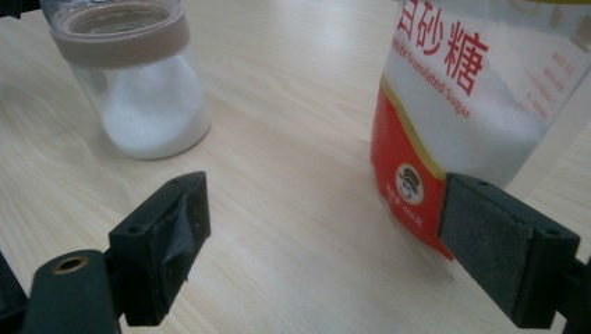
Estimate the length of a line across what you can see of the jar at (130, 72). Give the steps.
Actual size ≈ 7.3 cm
Edges: (79, 84), (192, 58)
Size in the image = √((192 − 79)² + (84 − 58)²) = 116 px
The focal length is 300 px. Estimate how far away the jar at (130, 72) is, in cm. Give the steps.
Depth = focal length × actual size ÷ size in the image = 300 × 7.3 ÷ 116 = 18.9 cm
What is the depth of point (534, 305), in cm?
6.8
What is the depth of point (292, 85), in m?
0.309
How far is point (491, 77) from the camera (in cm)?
11.0
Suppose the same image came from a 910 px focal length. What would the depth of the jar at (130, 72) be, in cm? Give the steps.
Depth = focal length × actual size ÷ size in the image = 910 × 7.3 ÷ 116 = 57.3 cm
